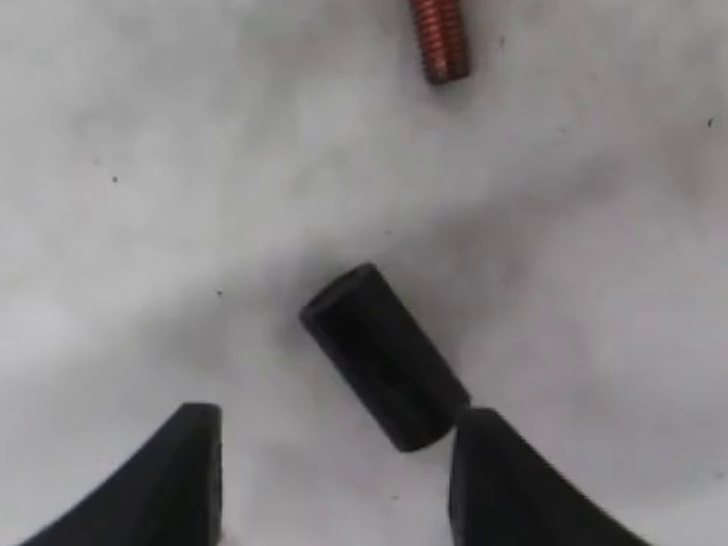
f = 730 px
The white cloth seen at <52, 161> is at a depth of 13.9 cm.
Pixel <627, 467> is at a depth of 15.8 cm.
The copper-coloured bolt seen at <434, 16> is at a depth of 13.5 cm.
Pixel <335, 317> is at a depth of 13.6 cm.
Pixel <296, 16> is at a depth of 14.0 cm.
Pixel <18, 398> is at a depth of 14.4 cm.
